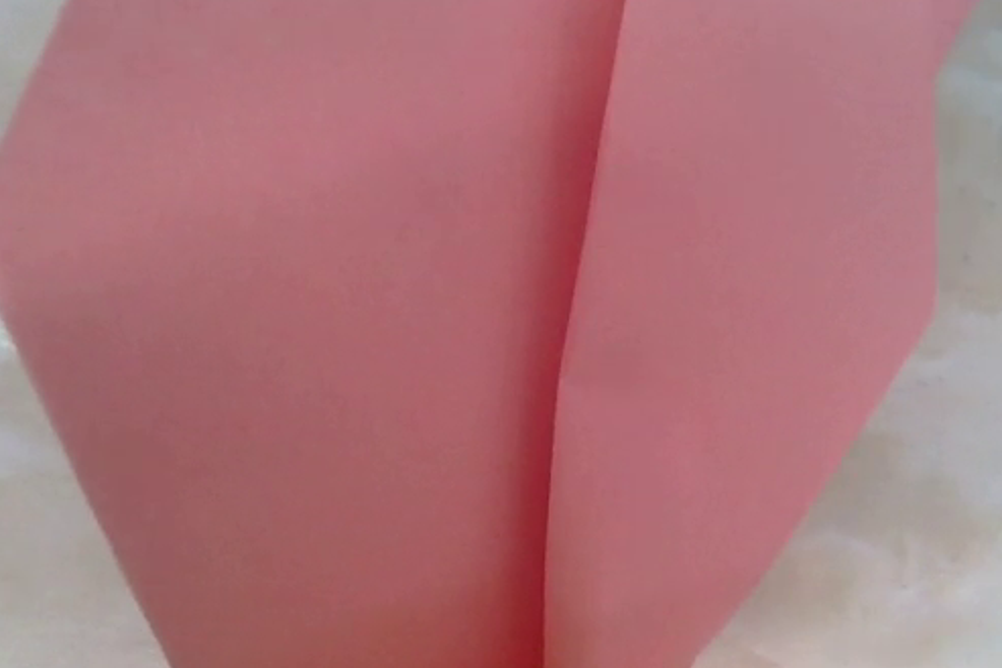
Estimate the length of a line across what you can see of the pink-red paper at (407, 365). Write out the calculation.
Physical span ≈ 12.0 cm
Edge pixels: (27, 365), (897, 365)
Span in the image = 897 − 27 = 870 px
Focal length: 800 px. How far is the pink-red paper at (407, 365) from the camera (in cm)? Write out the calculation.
Depth = focal length × physical span / span in the image = 800 × 12.0 / 870 = 11.0 cm
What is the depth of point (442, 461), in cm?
11.0
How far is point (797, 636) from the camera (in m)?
0.129
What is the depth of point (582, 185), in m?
0.108
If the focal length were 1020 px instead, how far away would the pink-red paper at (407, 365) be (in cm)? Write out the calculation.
Depth = focal length × physical span / span in the image = 1020 × 12.0 / 870 = 14.1 cm
